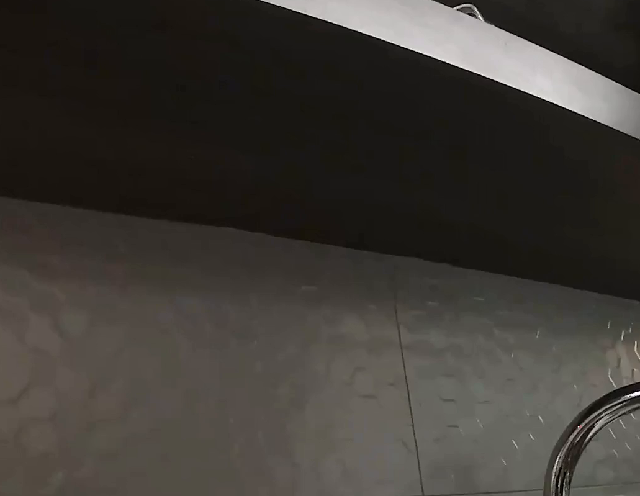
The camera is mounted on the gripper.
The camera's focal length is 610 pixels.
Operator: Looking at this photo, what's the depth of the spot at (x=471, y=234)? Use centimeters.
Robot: Somewhere near 79.1 centimeters.
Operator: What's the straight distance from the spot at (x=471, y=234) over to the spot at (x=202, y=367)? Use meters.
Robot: roughly 0.386 meters
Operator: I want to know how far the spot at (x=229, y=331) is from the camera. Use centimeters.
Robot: Roughly 64.8 centimeters.
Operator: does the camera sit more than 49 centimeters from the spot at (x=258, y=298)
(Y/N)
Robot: Y
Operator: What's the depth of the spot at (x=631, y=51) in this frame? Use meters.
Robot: Depth: 1.087 meters.
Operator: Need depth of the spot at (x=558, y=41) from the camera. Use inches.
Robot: Close to 41.3 inches.
